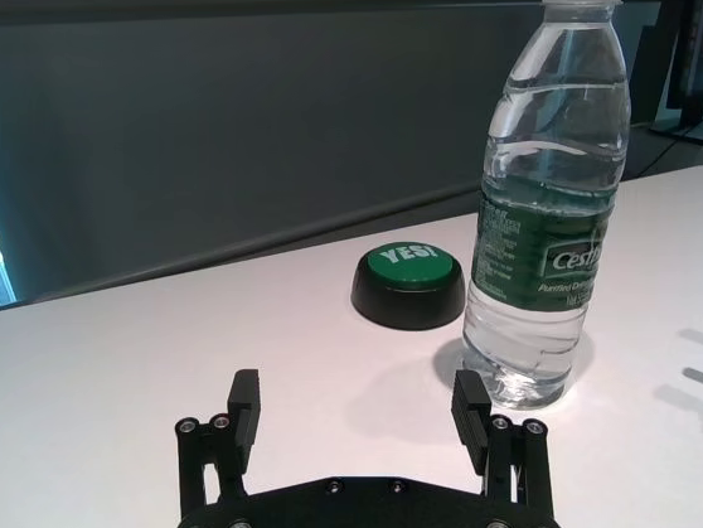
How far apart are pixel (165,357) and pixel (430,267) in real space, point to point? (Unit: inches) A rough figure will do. 7 in
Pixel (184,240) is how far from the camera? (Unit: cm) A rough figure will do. 77 cm
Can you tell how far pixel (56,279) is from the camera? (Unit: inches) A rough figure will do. 28 in
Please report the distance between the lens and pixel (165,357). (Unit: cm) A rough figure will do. 33 cm
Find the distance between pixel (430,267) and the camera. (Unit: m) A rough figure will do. 0.35 m
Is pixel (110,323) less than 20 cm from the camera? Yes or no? No
